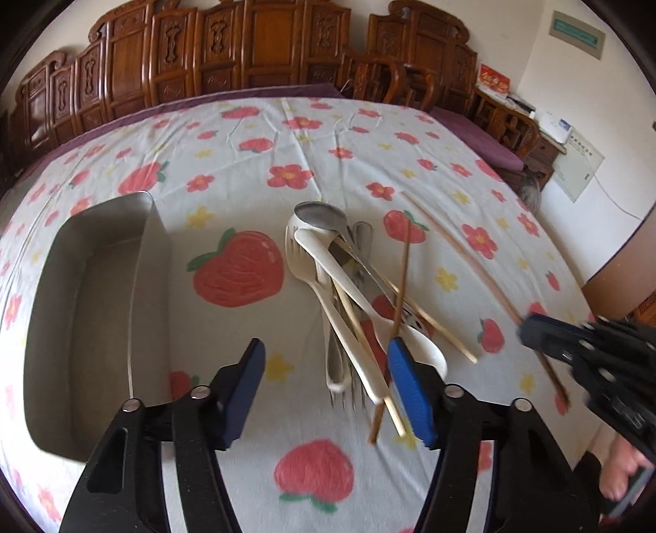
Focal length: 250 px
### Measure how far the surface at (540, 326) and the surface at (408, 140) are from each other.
40.9 cm

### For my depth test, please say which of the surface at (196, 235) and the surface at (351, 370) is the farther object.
the surface at (196, 235)

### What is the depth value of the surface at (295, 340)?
17.4 cm

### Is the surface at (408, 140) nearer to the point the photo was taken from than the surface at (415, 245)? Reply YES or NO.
NO

